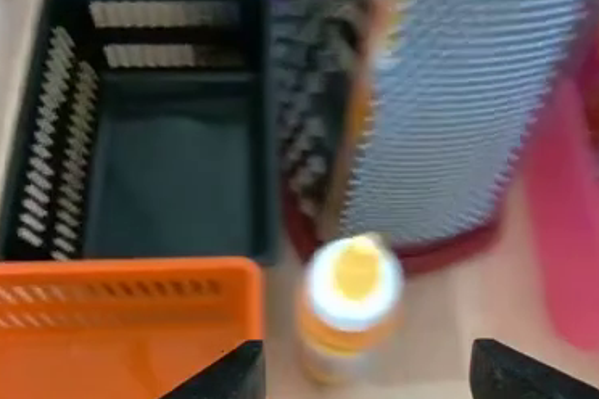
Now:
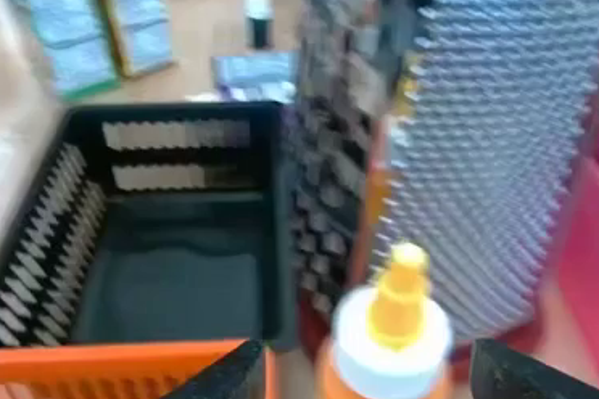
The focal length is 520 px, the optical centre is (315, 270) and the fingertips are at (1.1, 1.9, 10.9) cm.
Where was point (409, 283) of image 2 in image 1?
[370, 260]
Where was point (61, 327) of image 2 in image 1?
[75, 217]
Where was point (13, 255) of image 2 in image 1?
[26, 162]
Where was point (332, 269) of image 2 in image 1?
[316, 181]
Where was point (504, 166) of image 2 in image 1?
[481, 93]
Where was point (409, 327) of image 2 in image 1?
[365, 288]
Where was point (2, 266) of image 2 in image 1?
[17, 175]
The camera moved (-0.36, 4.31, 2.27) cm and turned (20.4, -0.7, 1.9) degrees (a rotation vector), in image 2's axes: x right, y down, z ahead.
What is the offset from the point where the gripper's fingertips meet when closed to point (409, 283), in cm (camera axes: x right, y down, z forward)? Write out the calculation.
Match in image 1: (370, 260)
Lens distortion: small
Without the rotation = (370, 260) rotated by (-20.4, 0.7, -1.9) degrees = (383, 450)
Disparity in y = 450 - 283 = 167 px
Pixels from centre = 450 - 270 = 180 px
Depth = (focal length * move down - pixels from centre * move ahead) / disparity = (520 * 4.31 - 180 * 2.27) / 167 = (2241.2 - 408.6) / 167 = 1832.6 / 167 = 11.0 cm
Right of the camera = (x - centre x) * depth / focal length = (409 - 315) * 11.0 / 520 = 2.0 cm
Down from the camera = (y - centre y) * depth / focal length = (283 - 270) * 11.0 / 520 = 0.3 cm
From the fingertips = (right, down, depth) - fingertips = (2.0, 0.3, 11.0) - (1.1, 1.9, 10.9) = (0.9, -1.6, 0.1) cm
Would the fingertips close on that exact spot? maybe
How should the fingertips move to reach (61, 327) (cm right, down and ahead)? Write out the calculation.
Match in image 1: (75, 217)
Lens distortion: small
Without the rotation = (75, 217) rotated by (-20.4, 0.7, -1.9) degrees = (77, 413)
Disparity in y = 413 - 327 = 86 px
Pixels from centre = 413 - 270 = 143 px
Depth = (focal length * move down - pixels from centre * move ahead) / disparity = (520 * 4.31 - 143 * 2.27) / 86 = (2241.2 - 324.61) / 86 = 1916.59 / 86 = 22.3 cm
Right of the camera = (x - centre x) * depth / focal length = (61 - 315) * 22.3 / 520 = -10.9 cm
Down from the camera = (y - centre y) * depth / focal length = (327 - 270) * 22.3 / 520 = 2.4 cm
From the fingertips = (right, down, depth) - fingertips = (-10.9, 2.4, 22.3) - (1.1, 1.9, 10.9) = (-12.0, 0.5, 11.4) cm
Would the fingertips close on that exact spot? no
